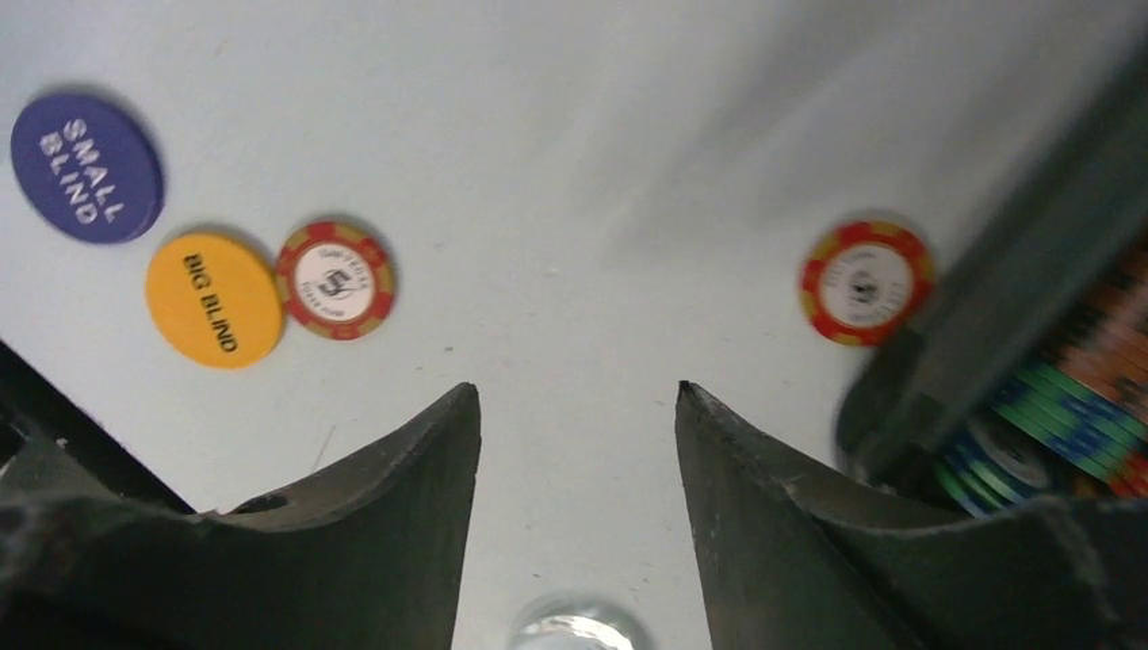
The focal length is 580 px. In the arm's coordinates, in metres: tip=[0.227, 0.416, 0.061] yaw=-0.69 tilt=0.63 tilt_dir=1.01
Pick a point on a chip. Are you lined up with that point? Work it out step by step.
Chip: at (332, 267)
Going straight down, the gripper lands at: (590, 343)
Offset right in the picture: about -0.084 m
Offset up in the picture: about 0.025 m
Picture right, in the arm's axes = (cos(yaw), sin(yaw)) = (cos(-0.69), sin(-0.69)) = (0.771, -0.637)
Picture up, in the arm's axes = (-sin(yaw), cos(yaw)) = (0.637, 0.771)
Move = offset right * picture right + offset up * picture up = -0.084 * (0.771, -0.637) + 0.025 * (0.637, 0.771) = (-0.049, 0.073) m
Target = tip + move = (0.227, 0.416) + (-0.049, 0.073) = (0.178, 0.489) m
Length of the move = sqrt((-0.049)^2 + 0.073^2) = 0.088 m
Lined up (within 0.02 m)? 0.088 >= 0.02, so no
